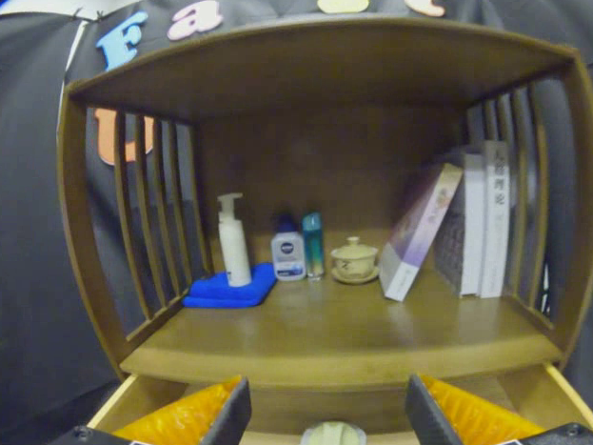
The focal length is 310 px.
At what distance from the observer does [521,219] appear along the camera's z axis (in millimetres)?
333

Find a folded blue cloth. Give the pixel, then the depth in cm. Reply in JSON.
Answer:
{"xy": [227, 293], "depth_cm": 47.8}

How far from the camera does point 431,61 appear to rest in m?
0.289

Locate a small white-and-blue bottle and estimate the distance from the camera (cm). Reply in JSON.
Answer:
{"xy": [286, 253], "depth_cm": 56.5}

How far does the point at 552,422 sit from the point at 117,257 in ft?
4.170

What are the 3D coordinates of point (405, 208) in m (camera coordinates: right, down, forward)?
(0.193, -0.033, 0.528)

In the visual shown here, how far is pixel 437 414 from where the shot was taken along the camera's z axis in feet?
0.281

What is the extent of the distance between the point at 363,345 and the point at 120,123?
0.457 metres

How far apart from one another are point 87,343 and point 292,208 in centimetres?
99.5

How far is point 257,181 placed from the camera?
22.99 inches

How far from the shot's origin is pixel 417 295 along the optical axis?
442 mm

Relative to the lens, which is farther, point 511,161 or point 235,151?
point 235,151

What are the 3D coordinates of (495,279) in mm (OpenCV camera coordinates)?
(299, 91, 384)

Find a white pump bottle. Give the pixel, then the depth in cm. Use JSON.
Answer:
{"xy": [233, 240], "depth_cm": 53.2}

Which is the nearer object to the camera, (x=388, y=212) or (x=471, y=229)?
(x=471, y=229)

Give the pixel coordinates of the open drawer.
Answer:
[569,400]

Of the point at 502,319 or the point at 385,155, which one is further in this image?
the point at 385,155

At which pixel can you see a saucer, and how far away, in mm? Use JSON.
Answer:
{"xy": [356, 281], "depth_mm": 517}

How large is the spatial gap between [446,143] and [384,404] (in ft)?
1.712

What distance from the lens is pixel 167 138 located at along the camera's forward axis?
48.6 cm

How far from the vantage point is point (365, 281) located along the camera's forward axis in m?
0.530

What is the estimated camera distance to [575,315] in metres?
0.203
